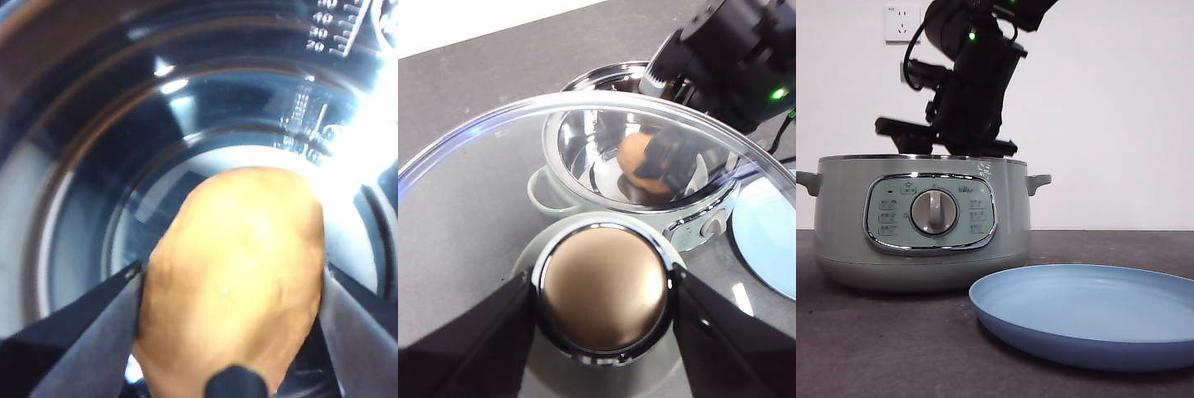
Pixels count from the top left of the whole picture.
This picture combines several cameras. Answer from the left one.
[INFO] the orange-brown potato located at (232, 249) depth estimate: 107 mm
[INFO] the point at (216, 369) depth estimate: 97 mm
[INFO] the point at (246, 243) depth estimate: 107 mm
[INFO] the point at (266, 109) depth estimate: 171 mm
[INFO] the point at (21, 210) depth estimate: 143 mm
